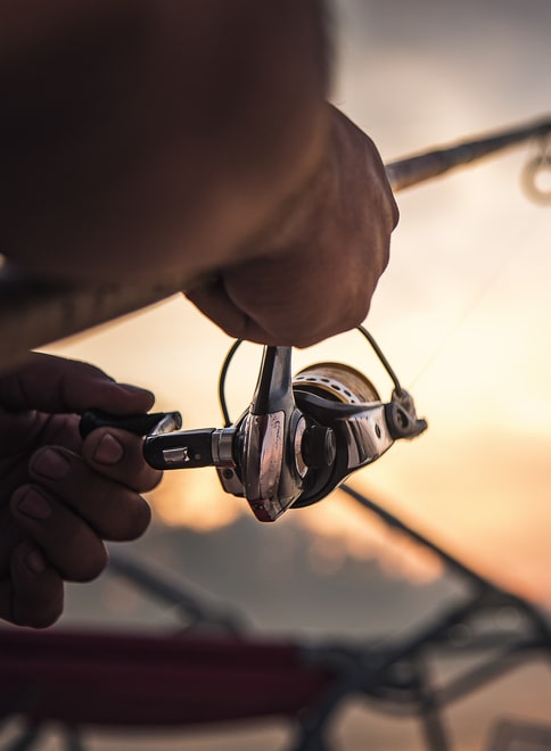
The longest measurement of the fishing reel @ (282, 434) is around 13.0 cm.
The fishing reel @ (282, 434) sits 62.2 cm from the camera.
